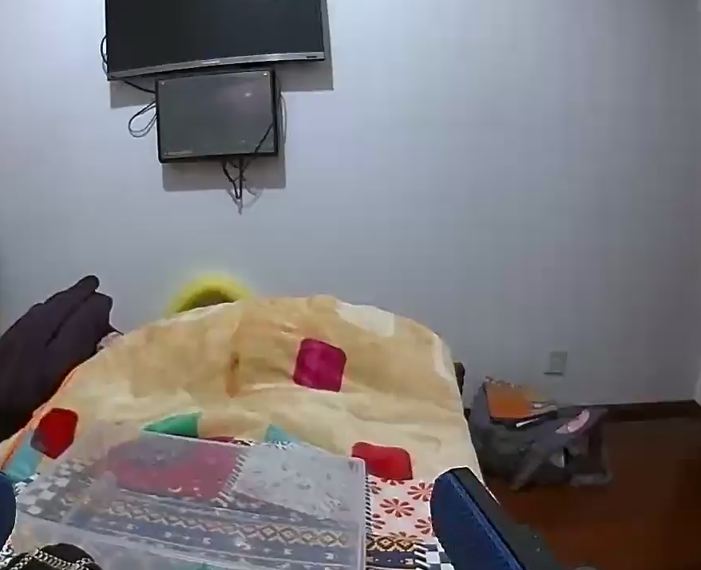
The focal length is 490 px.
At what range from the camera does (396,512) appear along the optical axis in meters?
0.536

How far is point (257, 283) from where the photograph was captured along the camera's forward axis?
66.41 inches

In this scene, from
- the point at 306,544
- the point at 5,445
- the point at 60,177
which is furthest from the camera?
the point at 60,177

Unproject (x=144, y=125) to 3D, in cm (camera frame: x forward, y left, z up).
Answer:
(154.3, 68.1, 57.1)

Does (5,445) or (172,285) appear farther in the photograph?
(172,285)

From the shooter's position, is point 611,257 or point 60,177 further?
point 611,257

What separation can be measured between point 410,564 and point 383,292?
1.352 m

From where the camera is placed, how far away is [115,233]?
1.614m

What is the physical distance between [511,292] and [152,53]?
147.4 cm

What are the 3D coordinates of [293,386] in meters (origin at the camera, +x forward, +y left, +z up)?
(0.813, 0.094, -0.169)

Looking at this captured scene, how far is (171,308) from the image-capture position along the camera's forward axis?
1668 millimetres

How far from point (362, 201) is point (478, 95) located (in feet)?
1.858

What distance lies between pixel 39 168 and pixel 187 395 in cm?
130.5

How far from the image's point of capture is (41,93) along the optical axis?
1479 mm

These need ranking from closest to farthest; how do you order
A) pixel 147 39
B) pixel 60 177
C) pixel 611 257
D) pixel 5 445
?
pixel 5 445
pixel 147 39
pixel 60 177
pixel 611 257

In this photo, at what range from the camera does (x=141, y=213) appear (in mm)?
1606

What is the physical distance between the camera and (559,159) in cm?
164.9

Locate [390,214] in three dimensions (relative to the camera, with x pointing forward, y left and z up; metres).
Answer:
(1.663, -0.141, 0.236)

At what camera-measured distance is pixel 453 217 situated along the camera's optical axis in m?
1.674

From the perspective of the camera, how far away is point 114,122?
1.533 meters

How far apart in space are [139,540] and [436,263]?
1459 mm

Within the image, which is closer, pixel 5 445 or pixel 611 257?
pixel 5 445

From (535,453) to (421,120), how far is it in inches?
43.46
